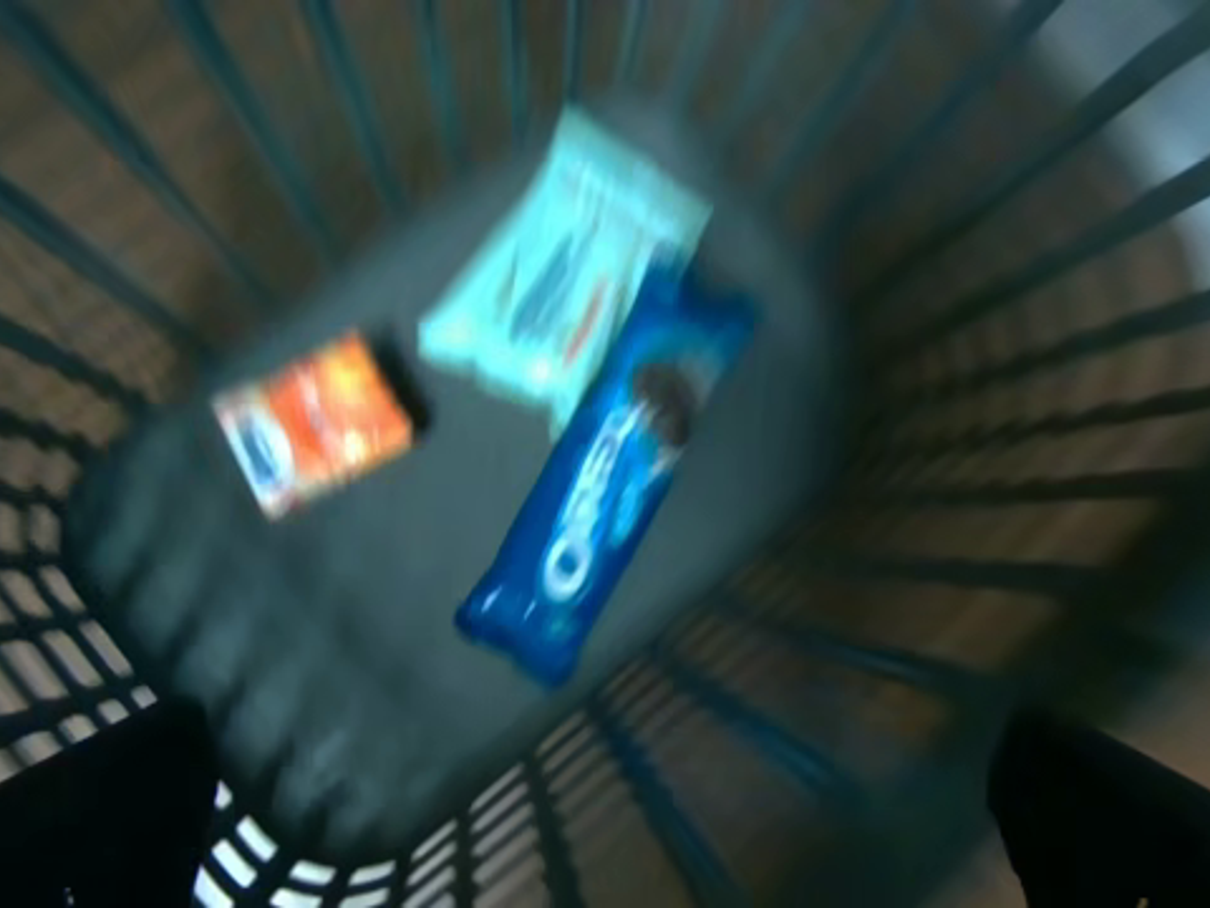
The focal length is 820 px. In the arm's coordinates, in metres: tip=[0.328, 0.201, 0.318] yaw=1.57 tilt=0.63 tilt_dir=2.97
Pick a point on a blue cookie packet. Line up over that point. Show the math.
Blue cookie packet: pixel (606, 493)
Where the gripper would land: (519, 632)
Offset right in the image: about 0.038 m
Offset up in the image: about 0.062 m
Image right, in the arm's axes = (cos(yaw), sin(yaw)) = (cos(1.57), sin(1.57)) = (0.001, 1.000)
Image up, in the arm's axes = (-sin(yaw), cos(yaw)) = (-1.000, 0.001)
Move = offset right * image right + offset up * image up = 0.038 * (0.001, 1.000) + 0.062 * (-1.000, 0.001) = (-0.062, 0.038) m
Goal = tip + move = (0.328, 0.201) + (-0.062, 0.038) = (0.266, 0.239) m
Distance to move = sqrt((-0.062)^2 + 0.038^2) = 0.073 m
Already lined up (within 0.02 m)? 0.073 >= 0.02, so no
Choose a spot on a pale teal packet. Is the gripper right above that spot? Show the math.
Pale teal packet: pixel (553, 266)
Where the gripper would land: (519, 632)
Offset right in the image: about 0.012 m
Offset up in the image: about 0.172 m
Image right, in the arm's axes = (cos(yaw), sin(yaw)) = (cos(1.57), sin(1.57)) = (0.001, 1.000)
Image up, in the arm's axes = (-sin(yaw), cos(yaw)) = (-1.000, 0.001)
Move = offset right * image right + offset up * image up = 0.012 * (0.001, 1.000) + 0.172 * (-1.000, 0.001) = (-0.172, 0.012) m
Goal = tip + move = (0.328, 0.201) + (-0.172, 0.012) = (0.156, 0.213) m
Distance to move = sqrt((-0.172)^2 + 0.012^2) = 0.172 m
Lined up (within 0.02 m)? 0.172 >= 0.02, so no
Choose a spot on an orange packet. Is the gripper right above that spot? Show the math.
Orange packet: pixel (311, 422)
Where the gripper would land: (519, 632)
Offset right in the image: about -0.093 m
Offset up in the image: about 0.090 m
Image right, in the arm's axes = (cos(yaw), sin(yaw)) = (cos(1.57), sin(1.57)) = (0.001, 1.000)
Image up, in the arm's axes = (-sin(yaw), cos(yaw)) = (-1.000, 0.001)
Move = offset right * image right + offset up * image up = -0.093 * (0.001, 1.000) + 0.090 * (-1.000, 0.001) = (-0.090, -0.093) m
Goal = tip + move = (0.328, 0.201) + (-0.090, -0.093) = (0.238, 0.108) m
Distance to move = sqrt((-0.090)^2 + (-0.093)^2) = 0.129 m
Lined up (within 0.02 m)? 0.129 >= 0.02, so no
